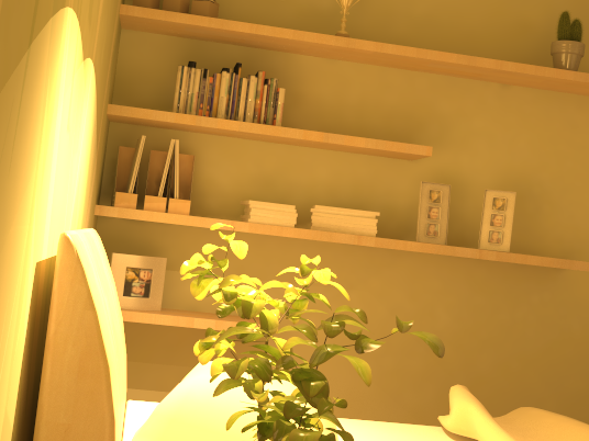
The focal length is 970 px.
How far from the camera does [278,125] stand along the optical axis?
3.97m

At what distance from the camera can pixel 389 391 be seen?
4302 millimetres

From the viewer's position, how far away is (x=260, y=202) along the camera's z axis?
3.92 meters

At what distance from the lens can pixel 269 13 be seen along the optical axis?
13.9 feet

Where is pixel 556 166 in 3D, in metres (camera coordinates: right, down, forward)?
(1.19, -0.25, 4.42)

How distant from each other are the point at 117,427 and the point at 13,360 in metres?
0.35

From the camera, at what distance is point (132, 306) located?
3.91 meters

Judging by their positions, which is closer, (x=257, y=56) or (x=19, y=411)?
(x=19, y=411)

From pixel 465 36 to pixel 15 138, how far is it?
3.21 m

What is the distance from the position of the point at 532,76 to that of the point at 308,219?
1.14 metres

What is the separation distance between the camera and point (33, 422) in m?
2.33

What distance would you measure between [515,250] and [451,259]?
31 centimetres

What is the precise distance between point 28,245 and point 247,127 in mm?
2196

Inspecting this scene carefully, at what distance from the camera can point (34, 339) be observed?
2.11m

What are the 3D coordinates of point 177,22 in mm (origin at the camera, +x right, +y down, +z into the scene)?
(-467, -791, 3867)

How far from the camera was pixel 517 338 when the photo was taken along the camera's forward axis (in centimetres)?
439

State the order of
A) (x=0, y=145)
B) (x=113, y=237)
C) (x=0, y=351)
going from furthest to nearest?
1. (x=113, y=237)
2. (x=0, y=351)
3. (x=0, y=145)

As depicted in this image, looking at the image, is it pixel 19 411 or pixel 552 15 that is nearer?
pixel 19 411

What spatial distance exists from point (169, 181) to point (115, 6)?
2.89 ft

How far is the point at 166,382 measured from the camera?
4.16m

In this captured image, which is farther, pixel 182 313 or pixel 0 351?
pixel 182 313

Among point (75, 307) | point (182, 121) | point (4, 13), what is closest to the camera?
point (4, 13)

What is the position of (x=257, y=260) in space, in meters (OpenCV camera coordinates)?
(-0.16, 0.17, 4.22)
